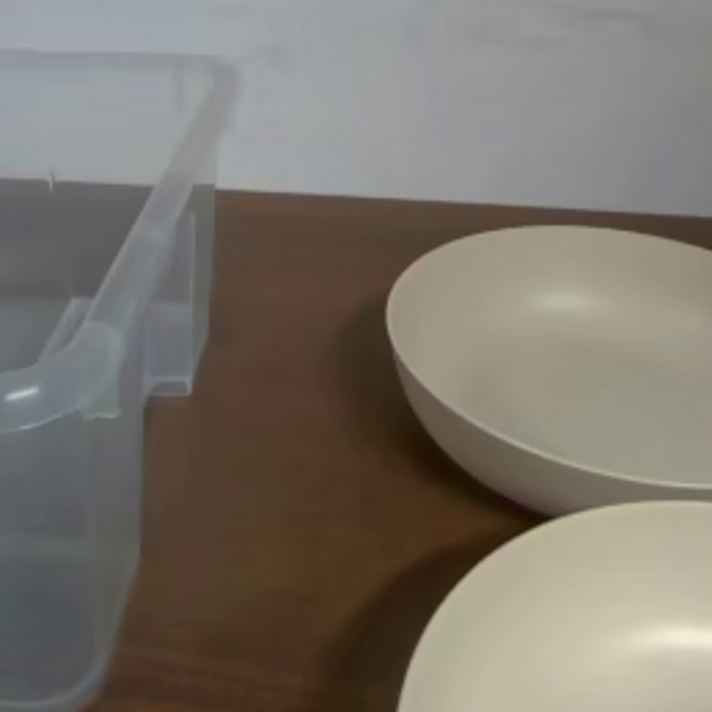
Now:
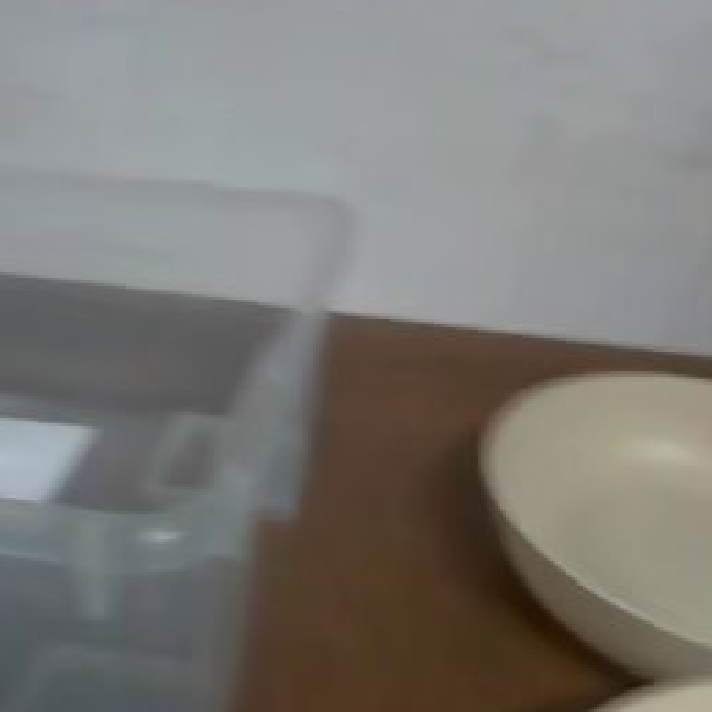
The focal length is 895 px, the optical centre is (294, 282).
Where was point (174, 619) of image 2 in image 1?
[51, 486]
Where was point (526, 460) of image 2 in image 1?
[422, 317]
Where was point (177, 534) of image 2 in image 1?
[36, 389]
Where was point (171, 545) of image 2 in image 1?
[32, 402]
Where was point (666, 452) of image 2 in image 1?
[565, 302]
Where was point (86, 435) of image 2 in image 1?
out of view
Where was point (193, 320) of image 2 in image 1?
[77, 200]
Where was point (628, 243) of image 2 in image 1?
[523, 102]
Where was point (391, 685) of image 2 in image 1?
[299, 545]
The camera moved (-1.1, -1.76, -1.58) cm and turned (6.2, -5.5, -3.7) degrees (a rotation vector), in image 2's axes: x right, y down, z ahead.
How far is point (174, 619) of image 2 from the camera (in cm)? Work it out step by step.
In image 1: (51, 486)
Lens distortion: small
Without the rotation = (51, 486) rotated by (-6.2, 5.5, 3.7) degrees = (120, 571)
Shift in x = 120 − 174 = -54 px
Pixels from centre = 120 − 294 = -174 px
Depth = (focal length × move right − pixels from centre × move ahead) ÷ shift = (895 × (-1.1) − (-174) × (-1.58)) ÷ (-54) = (-984.5 − 274.92) ÷ (-54) = -1259.42 ÷ (-54) = 23.3 cm
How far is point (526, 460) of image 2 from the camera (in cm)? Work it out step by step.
In image 1: (422, 317)
Lens distortion: small
Without the rotation = (422, 317) rotated by (-6.2, 5.5, 3.7) degrees = (507, 428)
Shift in y = 428 − 460 = -32 px
Pixels from centre = 428 − 282 = 146 px
Depth = (focal length × move down − pixels from centre × move ahead) ÷ shift = (895 × (-1.76) − 146 × (-1.58)) ÷ (-32) = (-1575.2 − (-230.68)) ÷ (-32) = -1344.52 ÷ (-32) = 42.0 cm
